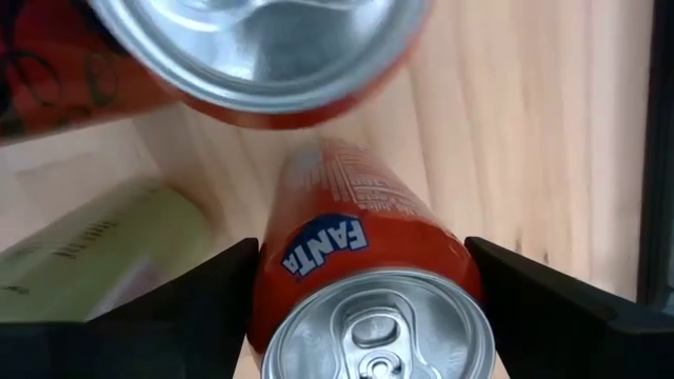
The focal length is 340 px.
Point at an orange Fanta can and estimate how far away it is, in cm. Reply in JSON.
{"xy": [358, 276], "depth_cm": 6.9}
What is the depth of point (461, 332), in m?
0.077
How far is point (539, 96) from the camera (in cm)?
18.7
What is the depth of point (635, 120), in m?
0.196
